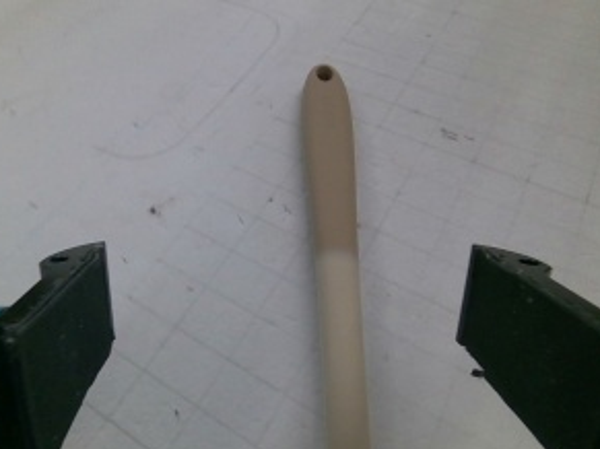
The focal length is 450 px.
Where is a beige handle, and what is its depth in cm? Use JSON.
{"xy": [326, 128], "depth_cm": 20.8}
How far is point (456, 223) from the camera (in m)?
0.189
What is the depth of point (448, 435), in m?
0.144
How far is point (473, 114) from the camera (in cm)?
22.4
